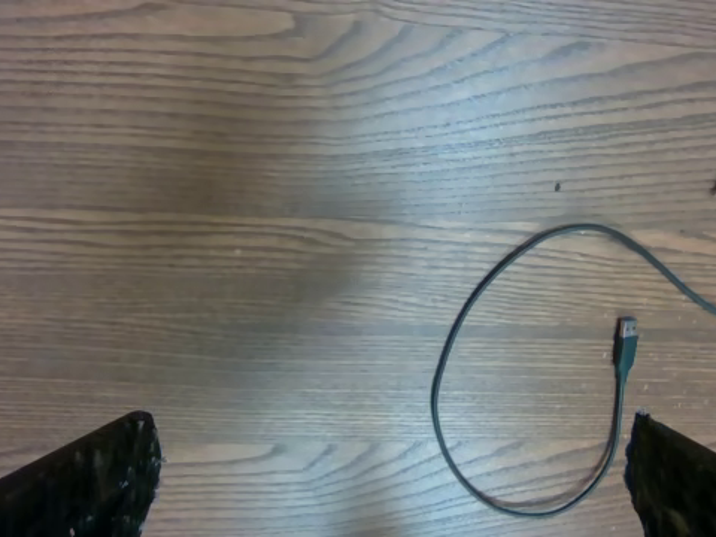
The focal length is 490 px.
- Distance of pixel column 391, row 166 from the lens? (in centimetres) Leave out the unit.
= 31.4
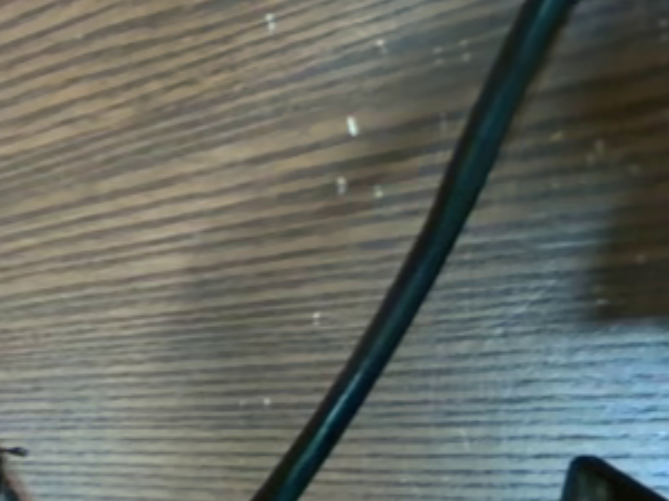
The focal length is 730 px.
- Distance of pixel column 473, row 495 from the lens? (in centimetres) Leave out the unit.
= 14.2
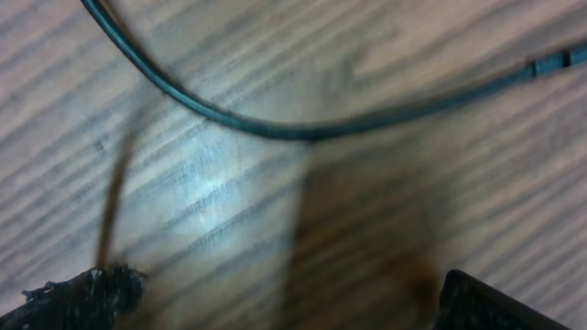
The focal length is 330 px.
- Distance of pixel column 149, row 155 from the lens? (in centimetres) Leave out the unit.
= 10.0
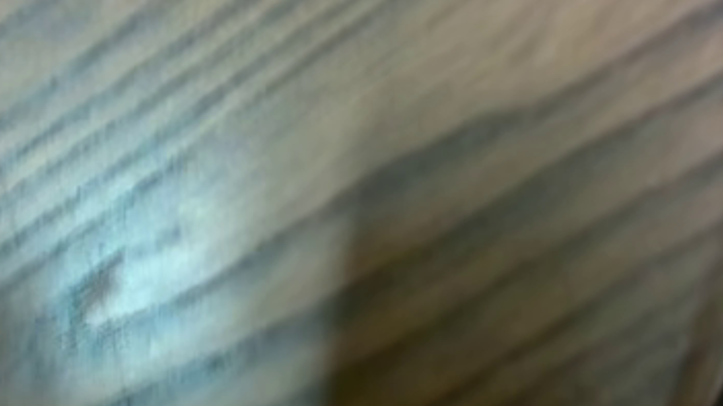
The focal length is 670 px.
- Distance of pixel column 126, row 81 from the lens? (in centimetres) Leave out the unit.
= 10.1
